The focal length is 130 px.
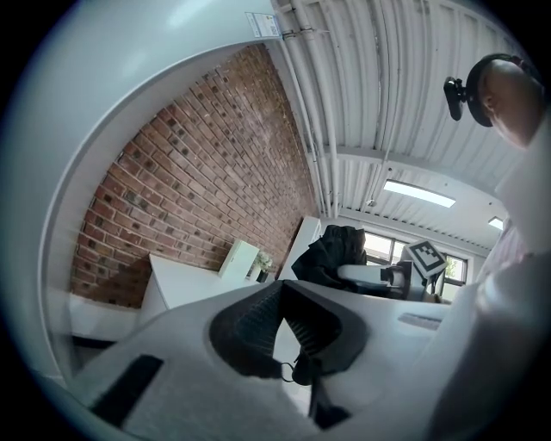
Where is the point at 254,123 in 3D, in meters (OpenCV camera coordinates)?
(-0.224, -0.774, 0.924)

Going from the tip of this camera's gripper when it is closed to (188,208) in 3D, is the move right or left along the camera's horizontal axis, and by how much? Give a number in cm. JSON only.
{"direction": "left", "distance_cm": 57.1}

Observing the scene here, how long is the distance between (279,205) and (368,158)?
1.438 meters

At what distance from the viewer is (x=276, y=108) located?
42.21 inches

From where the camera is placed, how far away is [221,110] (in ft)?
2.170

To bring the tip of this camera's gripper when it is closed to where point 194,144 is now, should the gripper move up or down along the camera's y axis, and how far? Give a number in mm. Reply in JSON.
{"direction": "up", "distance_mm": 473}

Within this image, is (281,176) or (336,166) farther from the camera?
(336,166)

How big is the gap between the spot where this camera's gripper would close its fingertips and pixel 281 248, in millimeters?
1846

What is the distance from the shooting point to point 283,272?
193.6 cm

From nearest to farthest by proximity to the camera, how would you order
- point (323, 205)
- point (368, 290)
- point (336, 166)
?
point (368, 290) → point (336, 166) → point (323, 205)

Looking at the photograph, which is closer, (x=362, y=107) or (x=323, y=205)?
(x=362, y=107)

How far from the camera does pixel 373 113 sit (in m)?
1.136

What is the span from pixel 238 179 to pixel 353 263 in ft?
3.166

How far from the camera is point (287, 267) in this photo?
195.3cm

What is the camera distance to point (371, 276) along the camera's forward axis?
0.531 ft

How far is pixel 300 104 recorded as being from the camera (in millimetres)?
1111

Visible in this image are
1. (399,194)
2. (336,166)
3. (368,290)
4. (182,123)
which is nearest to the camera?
(368,290)

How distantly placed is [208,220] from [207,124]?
627 mm

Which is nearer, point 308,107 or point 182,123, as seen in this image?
point 182,123

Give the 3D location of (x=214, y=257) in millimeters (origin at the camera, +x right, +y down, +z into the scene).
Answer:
(-525, 317, 928)

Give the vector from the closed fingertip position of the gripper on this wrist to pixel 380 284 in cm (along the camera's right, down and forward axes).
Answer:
(14.2, 4.9, 4.4)

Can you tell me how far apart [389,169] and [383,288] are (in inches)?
93.22

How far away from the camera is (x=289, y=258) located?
2.009 metres

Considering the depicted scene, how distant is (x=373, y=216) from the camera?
291.5cm

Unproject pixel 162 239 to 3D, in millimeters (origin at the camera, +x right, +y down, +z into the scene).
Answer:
(-673, 125, 574)

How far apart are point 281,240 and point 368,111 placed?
209.1cm

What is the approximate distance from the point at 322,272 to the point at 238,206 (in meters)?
0.955
